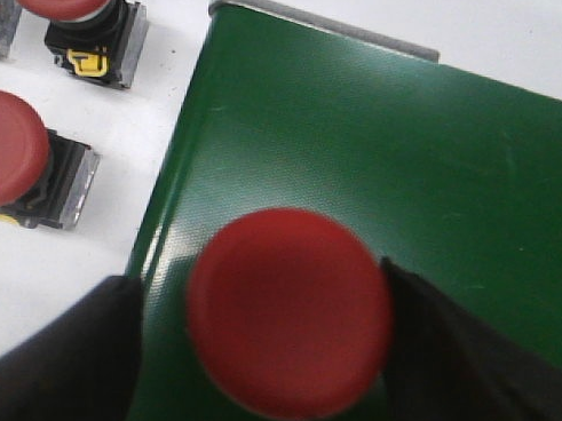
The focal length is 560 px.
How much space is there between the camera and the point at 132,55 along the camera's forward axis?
242 mm

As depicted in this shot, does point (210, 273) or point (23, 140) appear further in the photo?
point (23, 140)

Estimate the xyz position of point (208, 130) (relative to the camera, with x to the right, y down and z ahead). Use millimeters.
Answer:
(-24, -26, 183)

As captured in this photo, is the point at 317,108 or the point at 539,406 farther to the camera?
the point at 317,108

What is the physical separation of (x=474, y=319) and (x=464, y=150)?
0.101 meters

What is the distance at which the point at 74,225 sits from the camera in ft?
0.795

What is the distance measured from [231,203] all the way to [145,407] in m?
0.067

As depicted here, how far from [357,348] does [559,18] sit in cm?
23.0

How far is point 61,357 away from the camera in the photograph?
3.40 inches

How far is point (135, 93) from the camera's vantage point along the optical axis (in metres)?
0.253

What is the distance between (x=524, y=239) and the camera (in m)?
0.186

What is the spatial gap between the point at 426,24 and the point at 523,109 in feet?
0.314

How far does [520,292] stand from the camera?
0.184 meters

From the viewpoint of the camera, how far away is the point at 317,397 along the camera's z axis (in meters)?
0.116

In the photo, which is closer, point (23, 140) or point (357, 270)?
point (357, 270)

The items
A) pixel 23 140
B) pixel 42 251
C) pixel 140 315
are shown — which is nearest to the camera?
pixel 140 315

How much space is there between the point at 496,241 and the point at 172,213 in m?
0.105

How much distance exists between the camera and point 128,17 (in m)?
0.225

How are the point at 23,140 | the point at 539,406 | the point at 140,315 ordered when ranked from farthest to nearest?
the point at 23,140
the point at 140,315
the point at 539,406

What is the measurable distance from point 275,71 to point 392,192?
0.183 ft

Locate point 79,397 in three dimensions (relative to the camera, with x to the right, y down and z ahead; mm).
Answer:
(-32, 30, 91)

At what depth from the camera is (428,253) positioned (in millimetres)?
184

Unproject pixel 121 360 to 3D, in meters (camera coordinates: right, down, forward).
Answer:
(-0.030, 0.029, 0.108)
